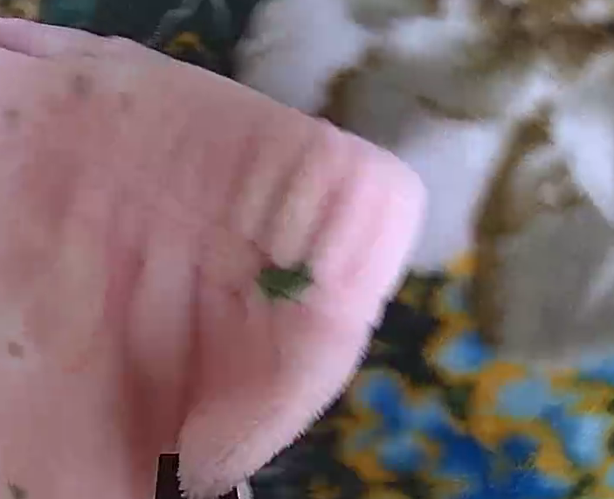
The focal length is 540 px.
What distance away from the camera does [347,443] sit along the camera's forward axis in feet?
0.454

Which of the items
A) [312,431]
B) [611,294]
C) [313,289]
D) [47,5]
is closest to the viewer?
[611,294]

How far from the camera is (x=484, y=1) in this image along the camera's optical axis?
0.116 meters

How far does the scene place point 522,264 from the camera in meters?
0.114

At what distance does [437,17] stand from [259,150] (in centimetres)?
5.8

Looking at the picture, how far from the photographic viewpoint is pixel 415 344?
0.128 m

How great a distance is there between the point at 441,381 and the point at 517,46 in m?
0.081

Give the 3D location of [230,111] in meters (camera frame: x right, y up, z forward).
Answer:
(-0.020, 0.038, 0.143)

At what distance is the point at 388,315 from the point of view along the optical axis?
0.438 ft

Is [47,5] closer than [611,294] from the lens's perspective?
No

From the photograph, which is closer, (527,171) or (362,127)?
(527,171)

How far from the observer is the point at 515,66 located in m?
0.113

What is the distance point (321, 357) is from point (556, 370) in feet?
0.179

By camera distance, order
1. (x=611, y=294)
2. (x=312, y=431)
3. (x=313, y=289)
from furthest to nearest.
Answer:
(x=312, y=431)
(x=313, y=289)
(x=611, y=294)

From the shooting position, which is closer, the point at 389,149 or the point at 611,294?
the point at 611,294

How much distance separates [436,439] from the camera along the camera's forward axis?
123 mm

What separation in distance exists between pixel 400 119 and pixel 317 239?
0.124ft

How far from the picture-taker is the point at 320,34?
14.4 centimetres

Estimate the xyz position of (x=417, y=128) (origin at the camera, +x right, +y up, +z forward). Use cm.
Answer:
(2.8, 3.0, 12.8)

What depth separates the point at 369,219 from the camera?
0.394 ft

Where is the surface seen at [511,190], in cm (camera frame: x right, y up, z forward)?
(4.7, 1.4, 11.5)

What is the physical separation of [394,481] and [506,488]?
0.031 meters
